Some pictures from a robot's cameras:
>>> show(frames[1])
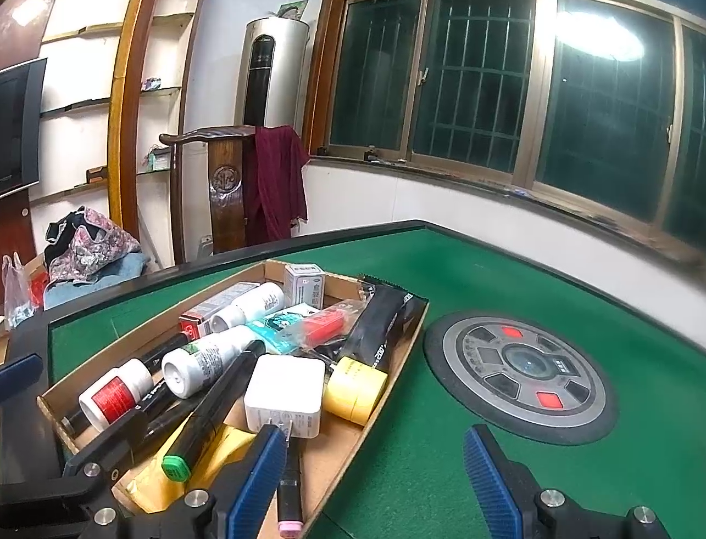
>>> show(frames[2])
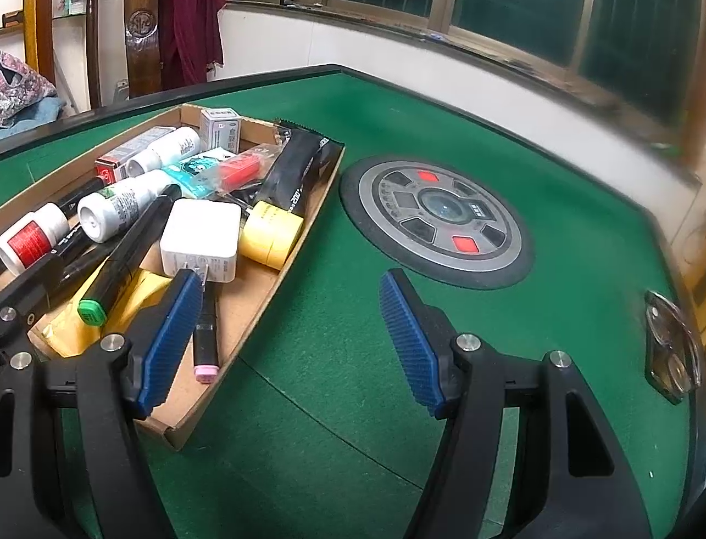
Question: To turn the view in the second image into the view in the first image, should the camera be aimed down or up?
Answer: Up

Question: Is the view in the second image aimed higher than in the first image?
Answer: No

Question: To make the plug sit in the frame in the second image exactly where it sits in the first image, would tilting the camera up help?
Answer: Yes

